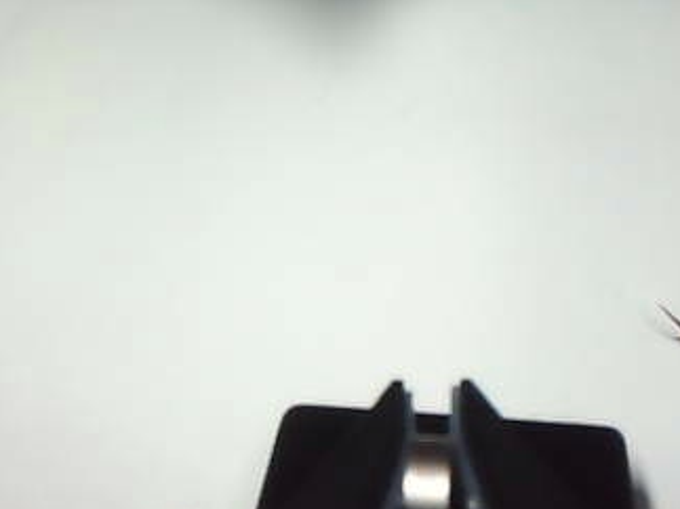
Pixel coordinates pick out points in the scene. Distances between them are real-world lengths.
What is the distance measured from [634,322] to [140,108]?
0.14 m

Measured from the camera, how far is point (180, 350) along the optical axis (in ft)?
0.60

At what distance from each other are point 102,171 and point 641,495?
144 mm

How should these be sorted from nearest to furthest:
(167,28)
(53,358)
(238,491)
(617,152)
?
1. (238,491)
2. (53,358)
3. (617,152)
4. (167,28)

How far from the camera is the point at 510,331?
186mm

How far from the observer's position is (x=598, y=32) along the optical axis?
283 mm

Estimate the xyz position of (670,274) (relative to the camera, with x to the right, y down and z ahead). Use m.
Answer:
(0.069, 0.004, 0.198)

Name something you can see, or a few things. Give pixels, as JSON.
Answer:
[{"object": "box", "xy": [571, 484]}]

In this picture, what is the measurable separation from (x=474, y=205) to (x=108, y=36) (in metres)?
0.14

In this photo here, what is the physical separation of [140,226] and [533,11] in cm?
15.0

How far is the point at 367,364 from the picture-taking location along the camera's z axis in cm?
18.0

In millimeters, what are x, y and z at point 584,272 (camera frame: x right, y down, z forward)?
(51, 4, 199)

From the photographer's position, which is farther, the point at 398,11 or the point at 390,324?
the point at 398,11

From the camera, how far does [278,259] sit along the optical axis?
0.20m

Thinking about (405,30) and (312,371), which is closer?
(312,371)

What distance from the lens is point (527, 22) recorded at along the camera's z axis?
11.40 inches

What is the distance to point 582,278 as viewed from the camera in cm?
19.7

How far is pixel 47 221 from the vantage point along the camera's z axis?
219 mm
